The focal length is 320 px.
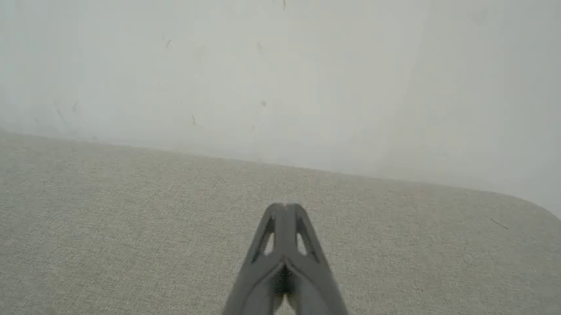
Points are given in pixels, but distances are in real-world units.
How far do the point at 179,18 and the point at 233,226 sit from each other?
1.127 feet

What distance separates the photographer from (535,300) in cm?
28.4

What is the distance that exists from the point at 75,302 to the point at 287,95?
0.40 metres

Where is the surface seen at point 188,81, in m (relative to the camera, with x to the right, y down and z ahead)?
(-0.152, -0.126, 0.548)

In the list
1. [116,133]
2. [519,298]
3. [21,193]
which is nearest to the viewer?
[519,298]

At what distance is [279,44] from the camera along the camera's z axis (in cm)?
49.6

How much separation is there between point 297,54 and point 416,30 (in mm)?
172

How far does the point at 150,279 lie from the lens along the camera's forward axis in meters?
0.26

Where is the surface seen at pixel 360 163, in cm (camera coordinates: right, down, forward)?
(14.4, 1.0, 58.2)

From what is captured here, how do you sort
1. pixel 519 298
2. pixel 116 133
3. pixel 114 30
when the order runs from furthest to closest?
pixel 116 133 → pixel 114 30 → pixel 519 298

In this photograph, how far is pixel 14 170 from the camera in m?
0.39

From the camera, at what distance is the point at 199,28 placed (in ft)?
1.65

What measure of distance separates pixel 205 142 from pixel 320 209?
12.32 inches

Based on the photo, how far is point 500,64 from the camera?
465 millimetres

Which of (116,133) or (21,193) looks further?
(116,133)

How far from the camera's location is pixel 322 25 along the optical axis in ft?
1.55

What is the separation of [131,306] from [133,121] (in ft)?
1.44

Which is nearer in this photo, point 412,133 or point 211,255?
point 211,255

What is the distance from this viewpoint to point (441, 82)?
0.49 metres

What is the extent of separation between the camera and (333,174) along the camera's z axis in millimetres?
450

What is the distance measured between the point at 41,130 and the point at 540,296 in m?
0.82

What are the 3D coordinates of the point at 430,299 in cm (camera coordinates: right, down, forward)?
(13.0, 12.4, 27.2)

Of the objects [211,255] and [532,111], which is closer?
[211,255]
